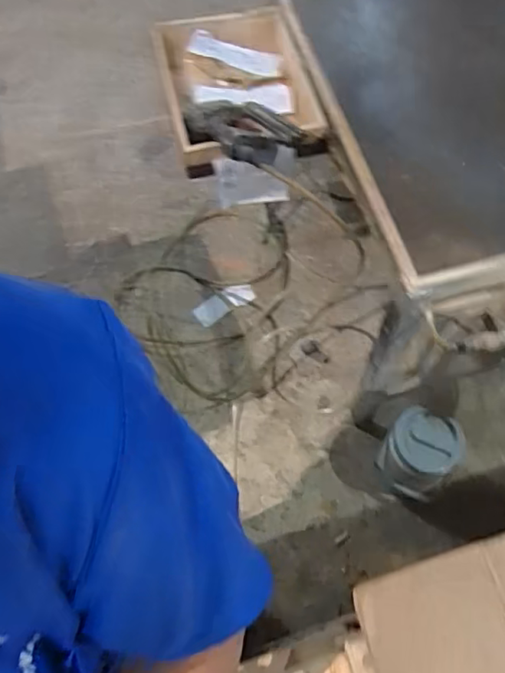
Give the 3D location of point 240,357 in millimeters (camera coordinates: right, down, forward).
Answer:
(-31, 55, 1644)

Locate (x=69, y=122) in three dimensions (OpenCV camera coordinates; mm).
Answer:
(-730, -868, 2325)

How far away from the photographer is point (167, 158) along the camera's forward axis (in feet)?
6.544

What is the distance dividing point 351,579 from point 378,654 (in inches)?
37.60

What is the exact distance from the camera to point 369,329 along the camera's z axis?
5.538 feet

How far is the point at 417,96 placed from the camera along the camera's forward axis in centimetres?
119.4

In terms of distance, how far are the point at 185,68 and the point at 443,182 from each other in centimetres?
67.6

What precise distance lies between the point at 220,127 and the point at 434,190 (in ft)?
1.411

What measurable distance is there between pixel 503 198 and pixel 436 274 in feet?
0.759

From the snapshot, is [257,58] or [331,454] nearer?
[257,58]

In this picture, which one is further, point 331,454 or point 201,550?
point 331,454

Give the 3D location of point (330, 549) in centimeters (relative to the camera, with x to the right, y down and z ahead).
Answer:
(19.2, 50.7, 139.5)

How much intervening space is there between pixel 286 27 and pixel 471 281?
0.755m

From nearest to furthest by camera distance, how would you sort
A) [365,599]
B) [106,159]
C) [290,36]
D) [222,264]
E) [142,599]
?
[142,599] < [365,599] < [290,36] < [222,264] < [106,159]

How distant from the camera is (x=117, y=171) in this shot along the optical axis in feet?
6.692

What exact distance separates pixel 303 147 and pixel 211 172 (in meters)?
0.205

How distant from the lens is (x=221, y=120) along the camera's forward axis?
3.776ft

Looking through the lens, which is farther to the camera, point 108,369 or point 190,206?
point 190,206

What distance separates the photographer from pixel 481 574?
18.70 inches

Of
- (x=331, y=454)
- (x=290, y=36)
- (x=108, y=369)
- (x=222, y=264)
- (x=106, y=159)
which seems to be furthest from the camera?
(x=106, y=159)

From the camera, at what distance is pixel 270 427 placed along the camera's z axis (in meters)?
1.550

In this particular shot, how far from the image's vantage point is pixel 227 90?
1.273 metres

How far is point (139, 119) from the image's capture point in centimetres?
215.7
